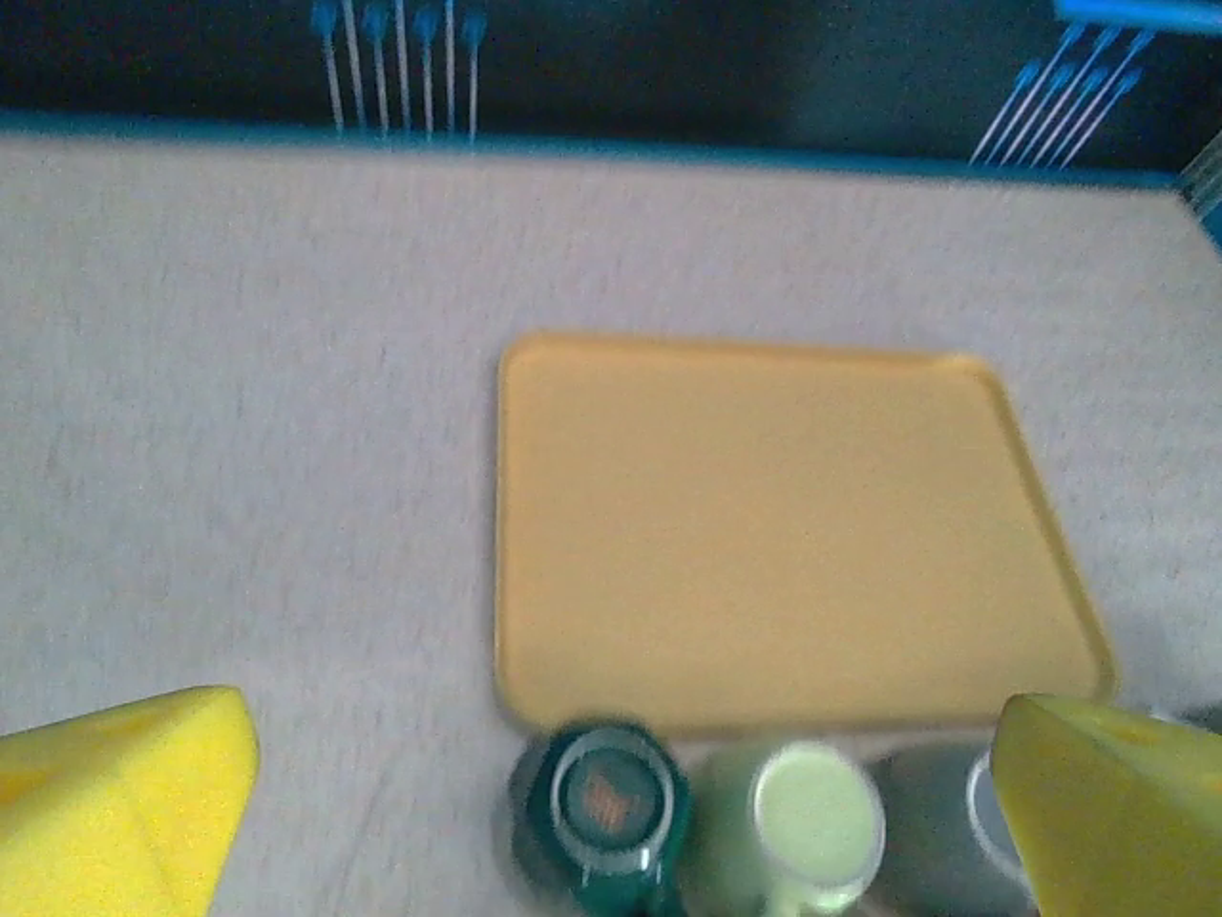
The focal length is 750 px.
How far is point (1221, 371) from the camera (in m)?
0.631
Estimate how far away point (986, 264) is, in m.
0.655
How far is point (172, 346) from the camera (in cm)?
47.7
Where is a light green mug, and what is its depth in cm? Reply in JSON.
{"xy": [787, 835], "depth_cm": 29.0}
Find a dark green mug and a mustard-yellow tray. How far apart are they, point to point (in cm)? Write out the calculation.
Dark green mug: pixel (600, 801), depth ~ 27.7 cm
Mustard-yellow tray: pixel (753, 535), depth ~ 47.1 cm
Difference in the image plane ~ 12.3 cm
Depth difference = 47.1 - 27.7 = 19.4 cm
Total distance = sqrt(difference in the image plane**2 + depth difference**2) = sqrt(12.3**2 + 19.4**2) = 23.0 cm
